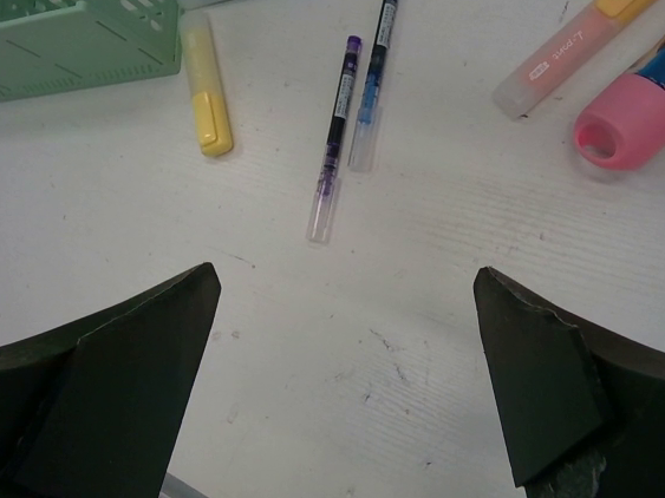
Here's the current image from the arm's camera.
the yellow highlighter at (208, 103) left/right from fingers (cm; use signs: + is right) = -10.8
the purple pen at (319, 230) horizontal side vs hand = left
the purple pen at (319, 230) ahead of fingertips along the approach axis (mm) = 110
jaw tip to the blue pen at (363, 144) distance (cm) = 16.7
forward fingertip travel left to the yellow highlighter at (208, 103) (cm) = 19.6
